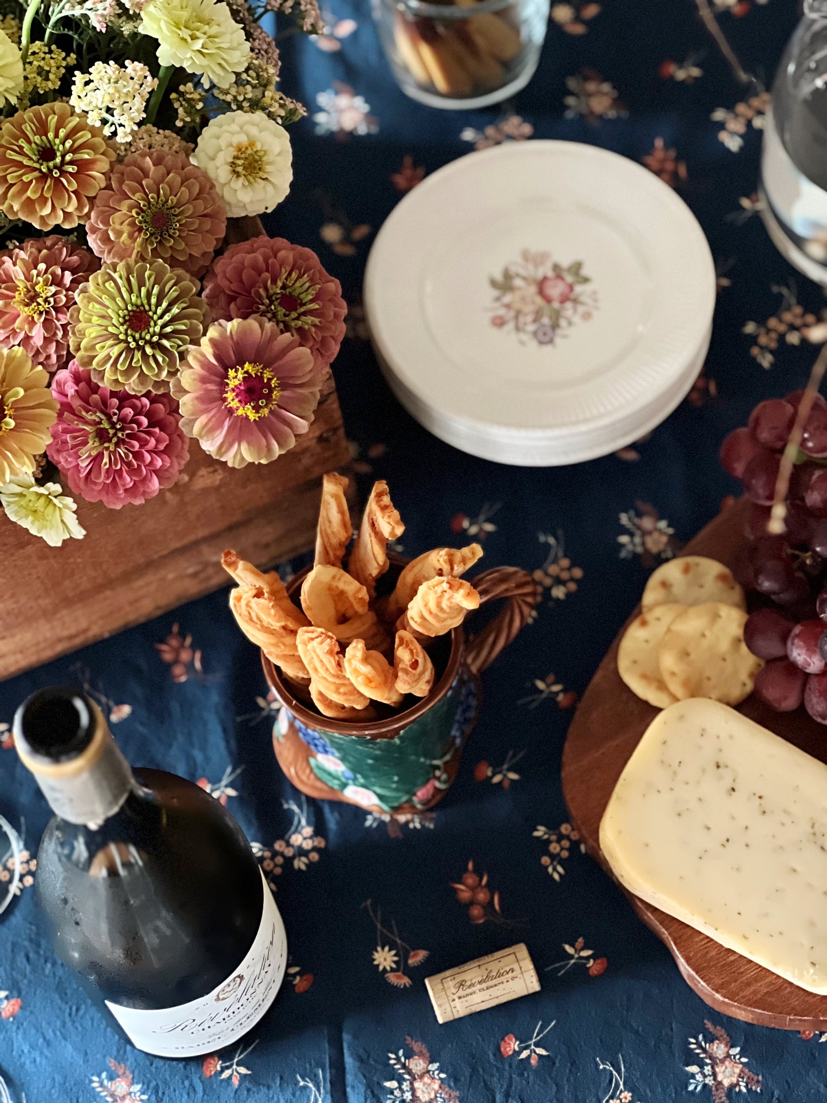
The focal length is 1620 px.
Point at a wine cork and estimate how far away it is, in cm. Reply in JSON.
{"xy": [483, 983], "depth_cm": 68.5}
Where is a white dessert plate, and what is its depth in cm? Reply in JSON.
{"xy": [539, 300], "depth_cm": 80.0}
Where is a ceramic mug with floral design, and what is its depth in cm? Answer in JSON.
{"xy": [409, 735], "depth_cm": 65.3}
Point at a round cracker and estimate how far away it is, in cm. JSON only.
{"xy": [692, 584], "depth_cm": 74.1}
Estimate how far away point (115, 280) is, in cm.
58.4
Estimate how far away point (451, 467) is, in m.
0.79
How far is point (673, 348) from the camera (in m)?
0.76
